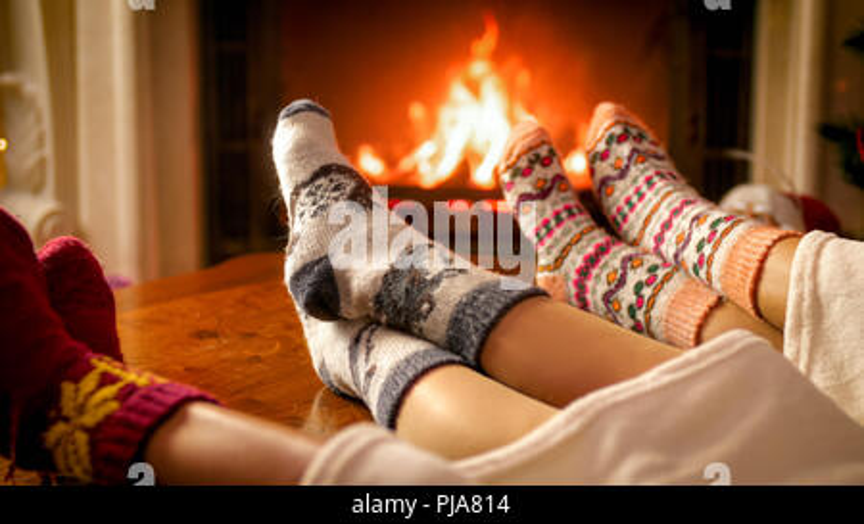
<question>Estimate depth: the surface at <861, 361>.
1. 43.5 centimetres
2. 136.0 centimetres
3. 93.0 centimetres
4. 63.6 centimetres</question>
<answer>3. 93.0 centimetres</answer>
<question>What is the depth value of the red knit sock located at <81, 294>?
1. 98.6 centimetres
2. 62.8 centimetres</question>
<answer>1. 98.6 centimetres</answer>
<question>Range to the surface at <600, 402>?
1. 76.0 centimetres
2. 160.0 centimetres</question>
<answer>1. 76.0 centimetres</answer>
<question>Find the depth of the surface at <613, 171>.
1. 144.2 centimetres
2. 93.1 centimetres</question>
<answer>1. 144.2 centimetres</answer>
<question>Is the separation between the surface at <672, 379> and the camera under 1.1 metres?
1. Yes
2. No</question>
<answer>1. Yes</answer>
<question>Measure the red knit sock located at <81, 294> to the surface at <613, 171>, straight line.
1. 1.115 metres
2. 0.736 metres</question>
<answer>2. 0.736 metres</answer>
